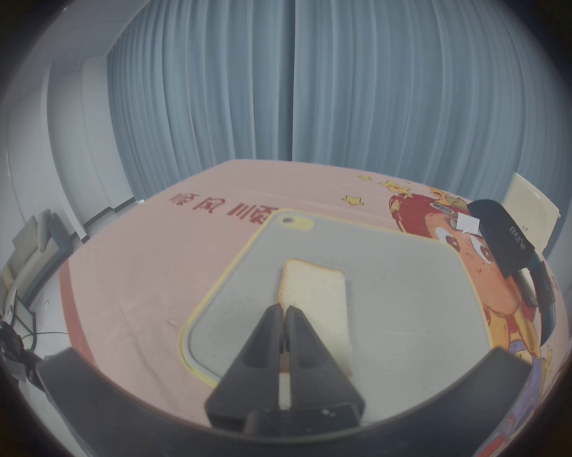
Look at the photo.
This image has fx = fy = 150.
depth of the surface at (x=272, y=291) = 4.6 inches
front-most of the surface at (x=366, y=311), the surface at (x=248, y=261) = The surface at (x=366, y=311)
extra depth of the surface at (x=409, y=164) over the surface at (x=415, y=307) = 23.8 inches
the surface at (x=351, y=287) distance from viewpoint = 4.6 inches
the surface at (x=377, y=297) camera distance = 4.2 inches
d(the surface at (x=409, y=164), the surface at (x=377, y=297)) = 38.0 inches
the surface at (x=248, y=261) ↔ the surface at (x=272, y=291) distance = 1.6 inches
